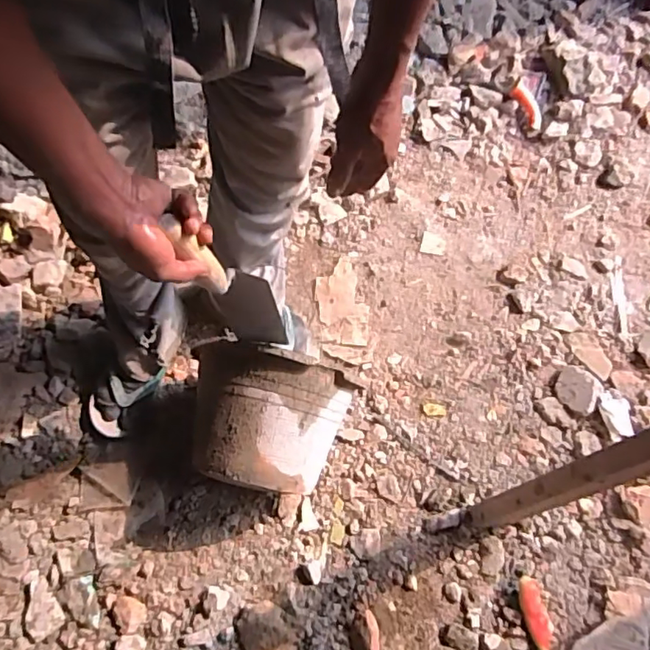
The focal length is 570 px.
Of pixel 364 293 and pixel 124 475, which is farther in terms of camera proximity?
pixel 364 293

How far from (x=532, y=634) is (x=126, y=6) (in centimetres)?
95.7

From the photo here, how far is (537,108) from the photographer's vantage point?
1302 millimetres

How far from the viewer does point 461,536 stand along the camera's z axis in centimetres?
92.5

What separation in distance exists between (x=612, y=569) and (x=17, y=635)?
0.924 metres

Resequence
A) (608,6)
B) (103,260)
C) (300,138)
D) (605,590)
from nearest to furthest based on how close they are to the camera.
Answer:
(300,138) < (103,260) < (605,590) < (608,6)

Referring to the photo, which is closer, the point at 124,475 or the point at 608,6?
the point at 124,475

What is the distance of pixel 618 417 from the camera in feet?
3.314

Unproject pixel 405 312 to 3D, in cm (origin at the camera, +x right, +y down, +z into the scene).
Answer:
(15.9, -2.3, 112.3)

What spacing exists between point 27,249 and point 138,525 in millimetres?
583

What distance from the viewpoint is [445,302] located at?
113.6cm

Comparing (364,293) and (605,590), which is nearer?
(605,590)

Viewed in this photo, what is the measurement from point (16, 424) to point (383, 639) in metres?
0.710

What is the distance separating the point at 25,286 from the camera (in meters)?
1.073

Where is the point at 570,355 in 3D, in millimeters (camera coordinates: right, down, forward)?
(462, 59, 1078)

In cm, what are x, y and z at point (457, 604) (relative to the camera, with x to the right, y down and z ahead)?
(20.9, 44.3, 88.2)

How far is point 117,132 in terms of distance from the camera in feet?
1.856

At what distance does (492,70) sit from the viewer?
4.361ft

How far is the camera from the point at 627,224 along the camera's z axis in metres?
1.221

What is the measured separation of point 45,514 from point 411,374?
2.220 feet

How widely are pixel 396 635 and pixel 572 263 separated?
0.791 metres

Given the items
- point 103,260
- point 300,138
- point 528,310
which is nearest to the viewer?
point 300,138

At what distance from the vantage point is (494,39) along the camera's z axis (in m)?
1.362
